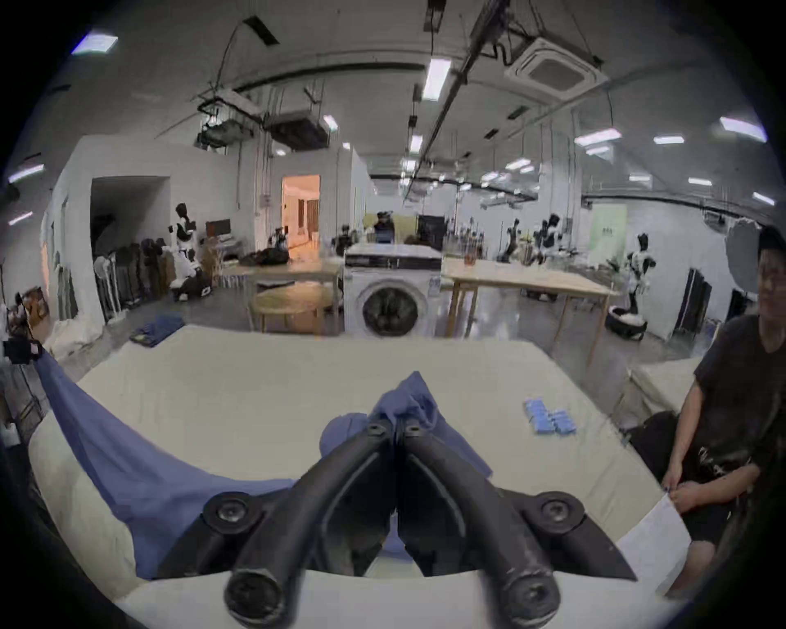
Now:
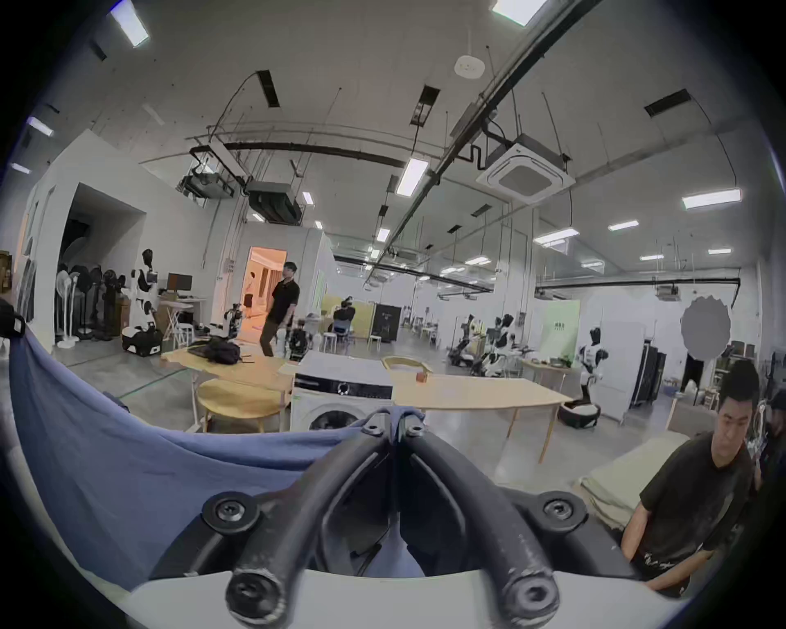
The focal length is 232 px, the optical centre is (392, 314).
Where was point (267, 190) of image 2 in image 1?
[288, 120]
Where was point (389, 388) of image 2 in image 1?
[439, 261]
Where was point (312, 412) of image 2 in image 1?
[363, 293]
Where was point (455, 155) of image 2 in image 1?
[478, 52]
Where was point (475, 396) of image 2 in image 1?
[524, 277]
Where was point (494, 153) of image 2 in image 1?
[518, 48]
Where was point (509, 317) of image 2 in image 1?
[555, 218]
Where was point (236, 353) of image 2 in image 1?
[286, 255]
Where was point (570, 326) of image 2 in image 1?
[618, 233]
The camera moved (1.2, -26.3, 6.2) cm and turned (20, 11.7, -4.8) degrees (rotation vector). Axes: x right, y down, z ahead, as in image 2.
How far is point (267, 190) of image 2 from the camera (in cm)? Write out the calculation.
In image 1: (288, 120)
Lens distortion: too large to triangulate
Depth ≈ 416.3 cm
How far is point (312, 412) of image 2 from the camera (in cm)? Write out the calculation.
In image 1: (363, 293)
Lens distortion: too large to triangulate
Depth ≈ 123.4 cm
